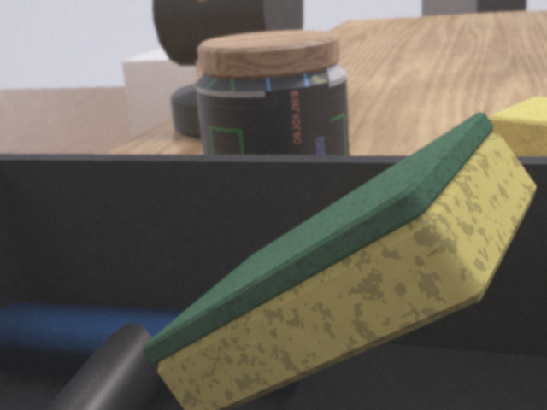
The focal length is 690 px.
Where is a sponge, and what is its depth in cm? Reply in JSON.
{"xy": [353, 273], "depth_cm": 14.2}
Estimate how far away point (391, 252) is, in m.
0.136
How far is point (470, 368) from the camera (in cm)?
24.3
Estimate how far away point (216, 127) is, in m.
0.343
